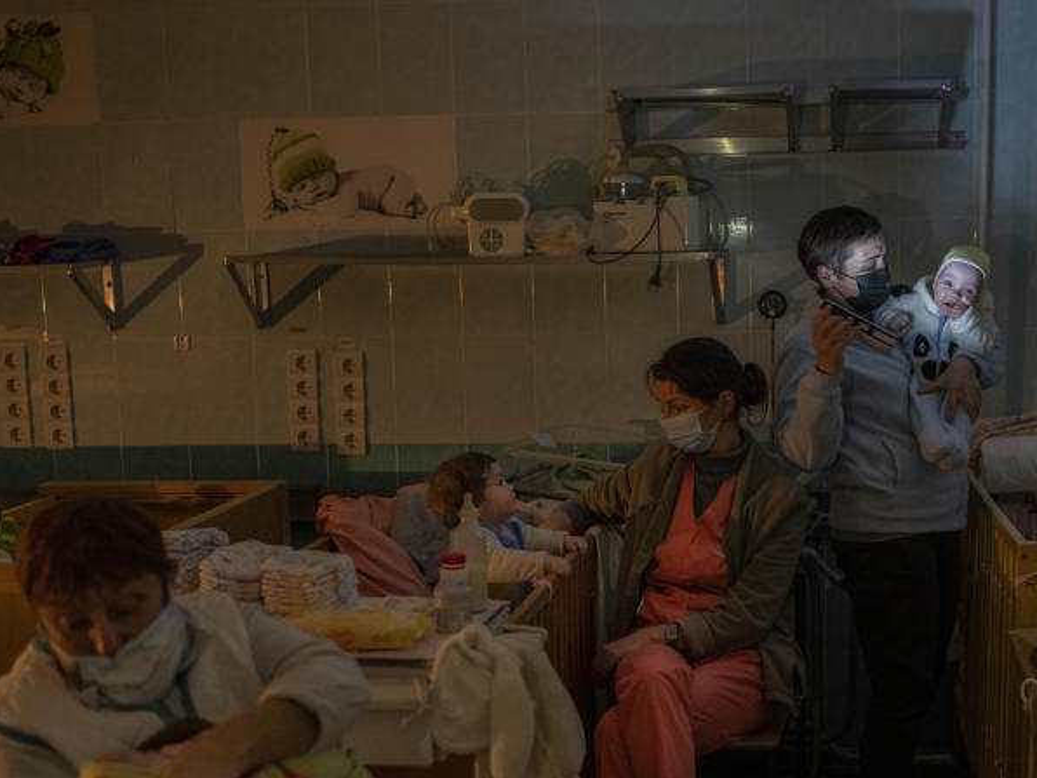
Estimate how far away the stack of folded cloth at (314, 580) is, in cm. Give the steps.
Opposite edges: (260, 583), (357, 583)
Actual size ≈ 17.0 cm
Size in the image = 357 − 260 = 97 px
Focal length ≈ 1740 px
Distance = focal length × actual size ÷ size in the image = 1740 × 17.0 ÷ 97 = 304.9 cm
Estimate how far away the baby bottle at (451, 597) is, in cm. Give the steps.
Opposite edges: (449, 551), (457, 630)
Actual size ≈ 14.0 cm
Size in the image = √((457 − 449)² + (630 − 551)²) = 79 px
Distance = focal length × actual size ÷ size in the image = 1740 × 14.0 ÷ 79 = 308.4 cm
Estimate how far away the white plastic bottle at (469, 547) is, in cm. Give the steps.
Opposite edges: (460, 509), (482, 610)
Actual size ≈ 19.3 cm
Size in the image = √((482 − 460)² + (610 − 509)²) = 103 px
Distance = focal length × actual size ÷ size in the image = 1740 × 19.3 ÷ 103 = 326.0 cm
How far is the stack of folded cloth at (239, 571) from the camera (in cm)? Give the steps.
Opposite edges: (207, 556), (289, 555)
Actual size ≈ 14.7 cm
Size in the image = √((289 − 207)² + (556 − 555)²) = 82 px
Distance = focal length × actual size ÷ size in the image = 1740 × 14.7 ÷ 82 = 311.9 cm
